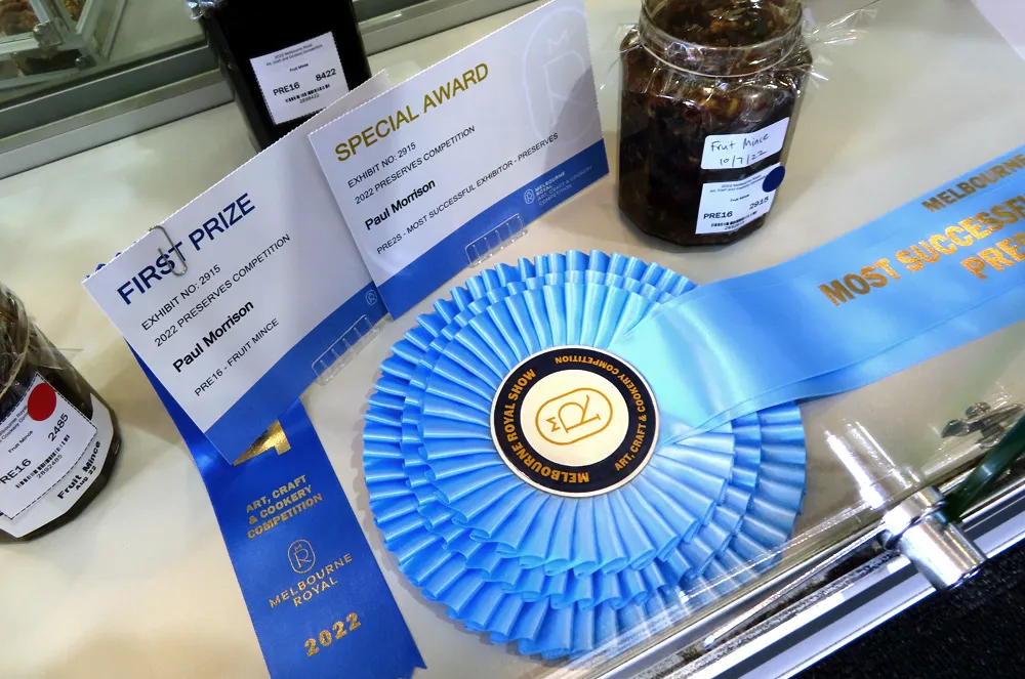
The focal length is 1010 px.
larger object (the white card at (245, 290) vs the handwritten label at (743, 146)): white card
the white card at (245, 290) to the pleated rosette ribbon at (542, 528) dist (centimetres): 14.1
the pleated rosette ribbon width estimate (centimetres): 15.4
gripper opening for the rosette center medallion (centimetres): 6.3
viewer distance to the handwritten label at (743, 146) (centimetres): 40.0
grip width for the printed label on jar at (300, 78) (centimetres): 3.8
